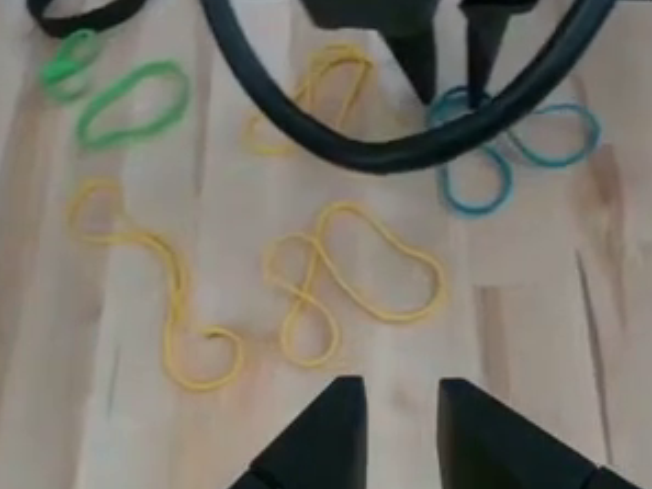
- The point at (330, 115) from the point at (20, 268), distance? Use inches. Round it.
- approx 7 in
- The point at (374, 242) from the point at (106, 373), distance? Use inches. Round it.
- approx 5 in
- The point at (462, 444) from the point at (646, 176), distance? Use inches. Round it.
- approx 10 in
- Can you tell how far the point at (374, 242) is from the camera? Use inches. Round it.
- The depth is 13 in.
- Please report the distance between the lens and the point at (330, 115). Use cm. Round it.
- 37 cm from the camera.
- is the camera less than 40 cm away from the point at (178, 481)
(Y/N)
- Y
